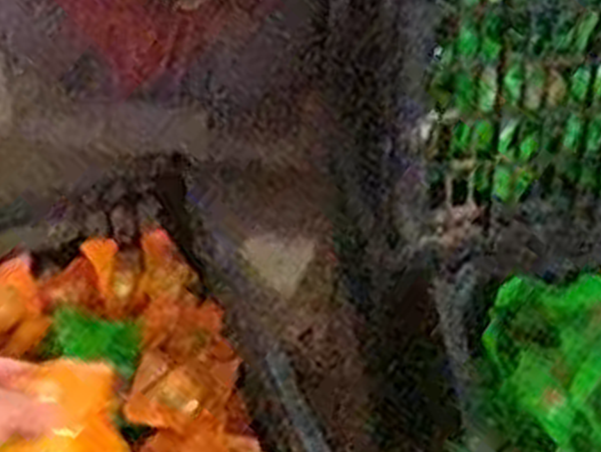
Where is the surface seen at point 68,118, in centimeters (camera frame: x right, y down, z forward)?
(-27.8, -13.0, 138.6)

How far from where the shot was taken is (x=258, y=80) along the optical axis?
1.26m

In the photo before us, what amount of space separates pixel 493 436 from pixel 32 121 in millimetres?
842

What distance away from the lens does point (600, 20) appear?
0.80 m

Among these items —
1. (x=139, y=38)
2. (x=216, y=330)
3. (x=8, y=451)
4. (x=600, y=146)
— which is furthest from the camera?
(x=139, y=38)

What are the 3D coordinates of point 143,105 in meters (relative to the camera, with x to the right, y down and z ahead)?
(-0.181, -0.139, 1.326)

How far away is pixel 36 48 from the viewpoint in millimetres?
1356

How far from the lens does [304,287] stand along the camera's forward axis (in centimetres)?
123.1

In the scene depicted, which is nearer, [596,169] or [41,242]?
[596,169]

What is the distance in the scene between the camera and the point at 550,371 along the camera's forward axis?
2.618ft

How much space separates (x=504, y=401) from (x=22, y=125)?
0.85m

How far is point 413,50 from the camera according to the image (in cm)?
79.6

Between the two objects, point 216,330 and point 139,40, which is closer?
point 216,330

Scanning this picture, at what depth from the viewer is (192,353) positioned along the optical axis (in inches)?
36.24

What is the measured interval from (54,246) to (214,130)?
0.36 metres

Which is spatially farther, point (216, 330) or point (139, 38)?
point (139, 38)

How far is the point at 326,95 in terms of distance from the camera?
1.21 meters

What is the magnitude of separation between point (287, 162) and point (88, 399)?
70.5 cm

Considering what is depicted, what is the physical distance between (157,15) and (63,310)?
0.42m

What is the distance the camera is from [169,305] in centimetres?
96.3

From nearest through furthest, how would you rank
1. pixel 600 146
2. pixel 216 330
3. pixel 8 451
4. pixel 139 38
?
1. pixel 8 451
2. pixel 600 146
3. pixel 216 330
4. pixel 139 38

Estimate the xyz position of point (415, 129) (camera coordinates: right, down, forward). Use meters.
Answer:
(0.085, -0.072, 0.832)

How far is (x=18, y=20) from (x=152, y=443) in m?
0.68
